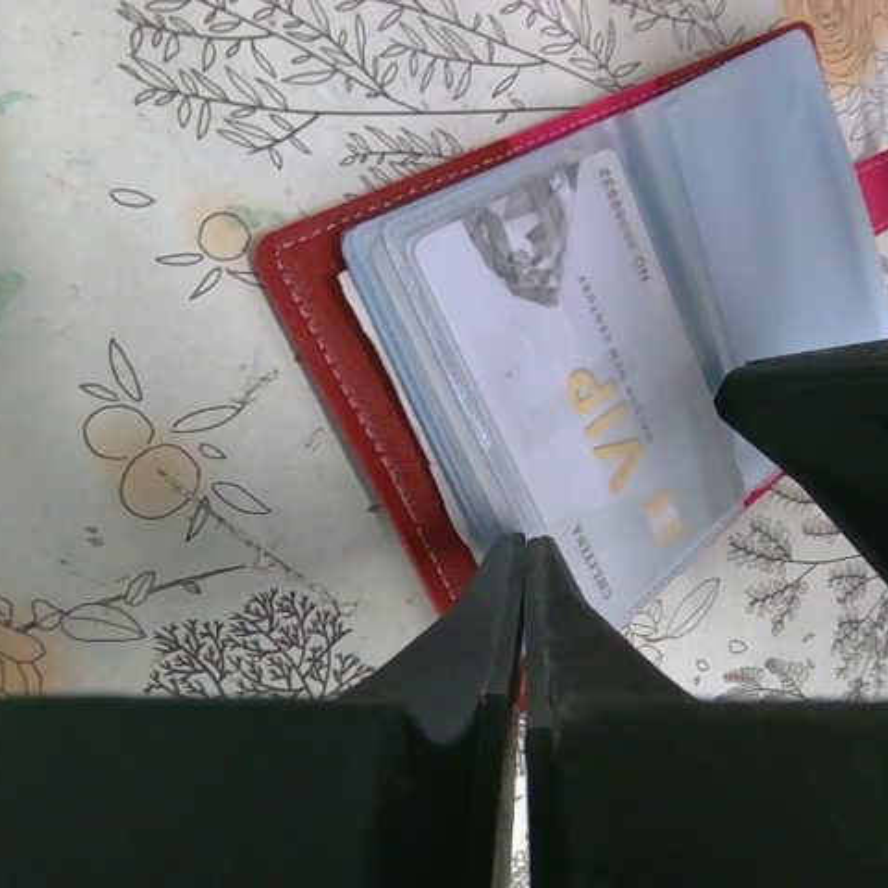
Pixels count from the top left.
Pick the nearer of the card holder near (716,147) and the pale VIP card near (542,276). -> The pale VIP card
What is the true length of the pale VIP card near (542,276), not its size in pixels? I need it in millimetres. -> Around 86 mm
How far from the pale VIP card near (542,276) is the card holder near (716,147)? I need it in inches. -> Around 2.3 in
